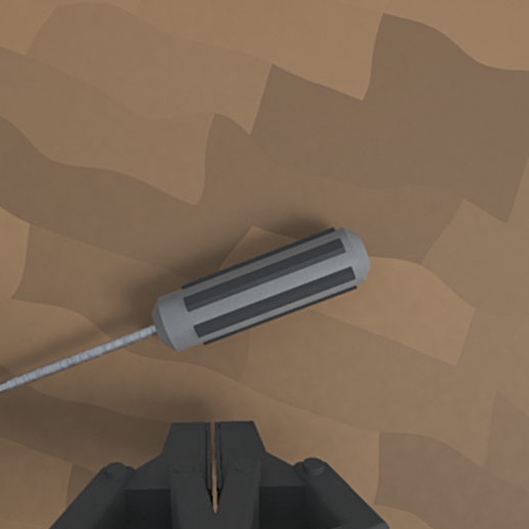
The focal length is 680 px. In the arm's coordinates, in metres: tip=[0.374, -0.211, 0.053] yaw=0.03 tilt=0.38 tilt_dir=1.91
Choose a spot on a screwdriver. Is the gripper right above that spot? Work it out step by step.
Screwdriver: at (236, 299)
Going straight down, the gripper lands at: (218, 446)
Gap right in the picture ≈ 0.007 m
Gap up in the picture ≈ 0.040 m
Picture right, in the arm's axes = (cos(yaw), sin(yaw)) = (cos(0.03), sin(0.03)) = (1.000, 0.030)
Picture up, in the arm's axes = (-sin(yaw), cos(yaw)) = (-0.030, 1.000)
Move = gap right × picture right + gap up × picture up = 0.007 × (1.000, 0.030) + 0.040 × (-0.030, 1.000) = (0.006, 0.040) m
Goal = tip + move = (0.374, -0.211) + (0.006, 0.040) = (0.380, -0.171) m
Distance to move = √(0.006² + 0.040²) = 0.040 m
Lined up (within 0.02 m)? 0.040 ≥ 0.02, so no
